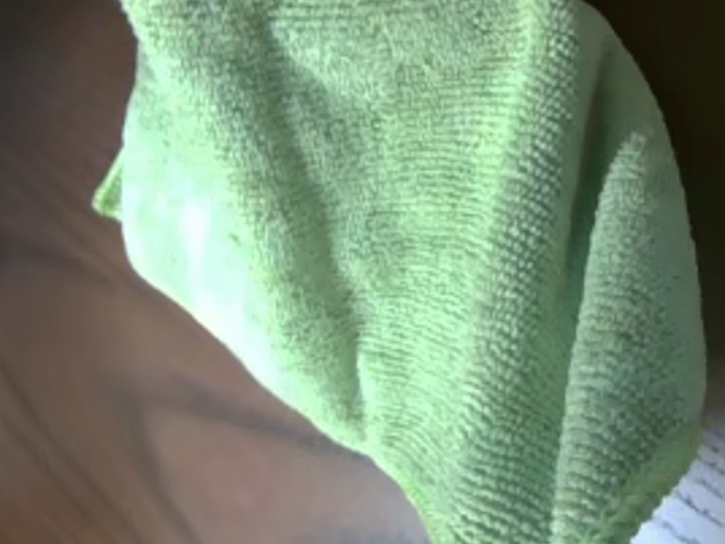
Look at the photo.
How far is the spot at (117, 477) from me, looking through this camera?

Approximately 331 mm.

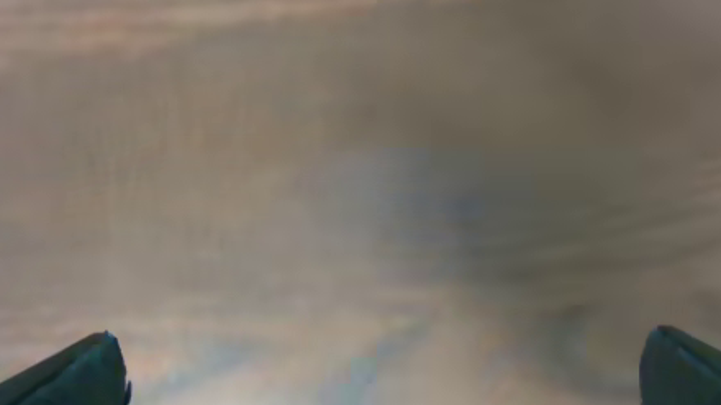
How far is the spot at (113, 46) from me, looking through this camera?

Approximately 318 mm.

